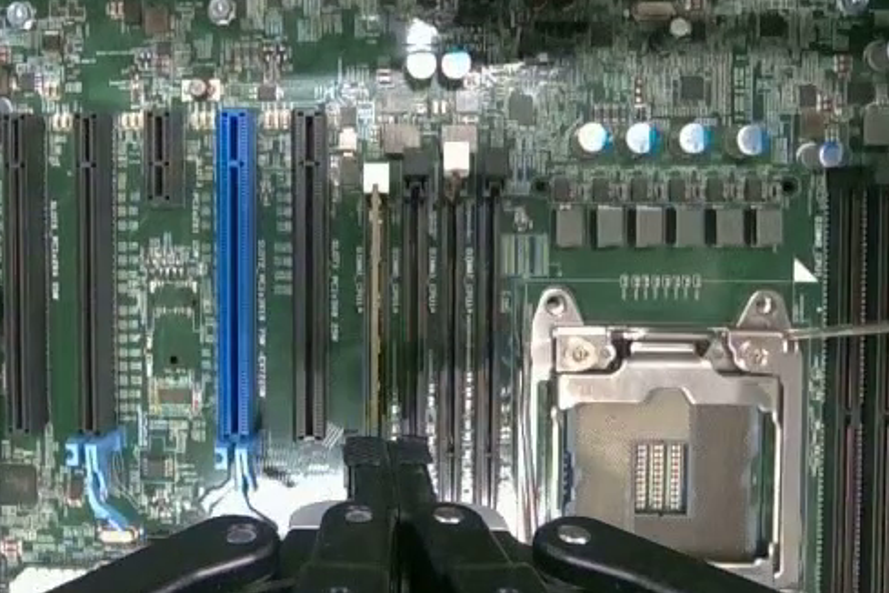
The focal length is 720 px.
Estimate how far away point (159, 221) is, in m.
0.204
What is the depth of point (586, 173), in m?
0.196
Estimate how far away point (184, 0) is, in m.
0.202
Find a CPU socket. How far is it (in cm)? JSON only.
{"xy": [677, 430], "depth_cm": 19.3}
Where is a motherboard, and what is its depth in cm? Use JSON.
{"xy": [277, 211], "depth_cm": 20.1}
